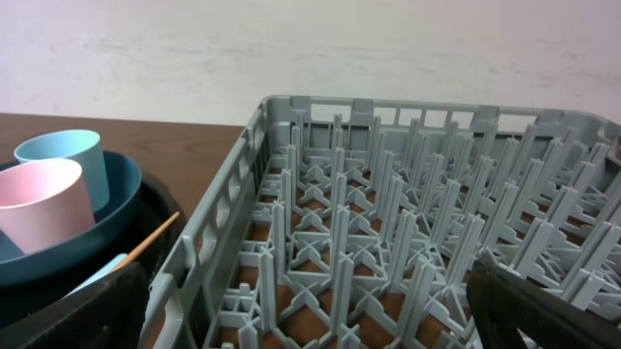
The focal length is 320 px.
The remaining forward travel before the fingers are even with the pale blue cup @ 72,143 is 267 millimetres.
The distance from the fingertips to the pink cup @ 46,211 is 266 millimetres.
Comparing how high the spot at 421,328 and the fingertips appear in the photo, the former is lower.
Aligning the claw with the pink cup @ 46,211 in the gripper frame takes 214 millimetres left and 63 millimetres down.
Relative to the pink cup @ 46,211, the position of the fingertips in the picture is lower.
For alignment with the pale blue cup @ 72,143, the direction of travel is left.
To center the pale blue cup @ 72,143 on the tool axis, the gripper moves 273 millimetres left and 47 millimetres down.
